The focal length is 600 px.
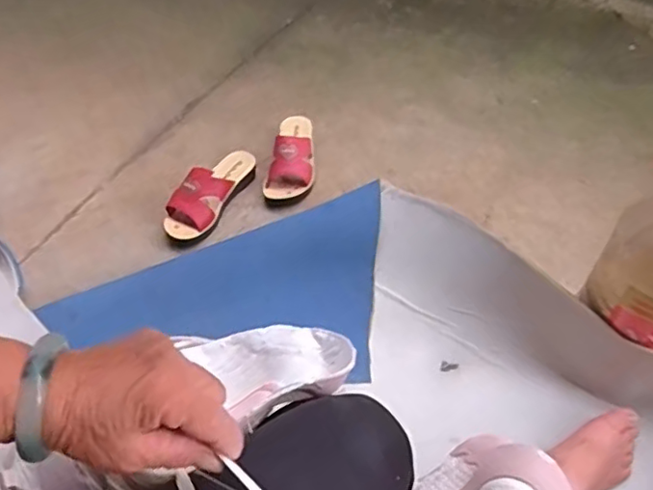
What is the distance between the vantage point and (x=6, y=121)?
126.2 centimetres

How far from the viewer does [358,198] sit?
97.7 cm

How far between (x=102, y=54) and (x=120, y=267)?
28.05 inches

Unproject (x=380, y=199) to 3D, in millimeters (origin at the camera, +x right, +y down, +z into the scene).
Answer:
(89, -75, 980)

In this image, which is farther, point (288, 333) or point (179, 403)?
point (288, 333)

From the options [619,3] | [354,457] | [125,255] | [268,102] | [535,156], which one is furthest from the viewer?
[619,3]

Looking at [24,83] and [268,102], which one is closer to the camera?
[268,102]

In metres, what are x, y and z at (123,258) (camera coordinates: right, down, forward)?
(-0.341, 0.023, 1.007)

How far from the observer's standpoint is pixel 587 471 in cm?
70.5

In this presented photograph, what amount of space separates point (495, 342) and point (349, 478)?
524mm

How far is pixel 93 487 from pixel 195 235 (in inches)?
21.13

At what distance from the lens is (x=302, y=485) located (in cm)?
37.7

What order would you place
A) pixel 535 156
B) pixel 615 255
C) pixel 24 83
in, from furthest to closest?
pixel 24 83
pixel 535 156
pixel 615 255

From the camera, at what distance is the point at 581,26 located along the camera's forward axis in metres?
1.472

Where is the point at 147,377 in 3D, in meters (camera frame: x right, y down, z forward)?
(-0.092, 0.068, 0.309)

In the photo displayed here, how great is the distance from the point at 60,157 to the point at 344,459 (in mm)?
989

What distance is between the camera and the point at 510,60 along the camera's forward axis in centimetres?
136.5

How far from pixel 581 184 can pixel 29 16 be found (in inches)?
55.92

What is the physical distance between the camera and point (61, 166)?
1.157 meters

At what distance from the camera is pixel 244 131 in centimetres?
122.6

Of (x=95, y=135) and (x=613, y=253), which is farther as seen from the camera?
(x=95, y=135)

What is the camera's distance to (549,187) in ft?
3.569

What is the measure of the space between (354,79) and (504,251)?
0.611 m
